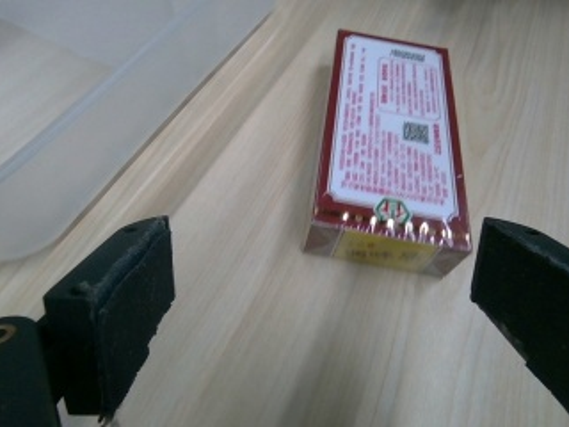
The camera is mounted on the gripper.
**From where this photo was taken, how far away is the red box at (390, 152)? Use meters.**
Maybe 0.157m.

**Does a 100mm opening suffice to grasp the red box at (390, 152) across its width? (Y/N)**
Y

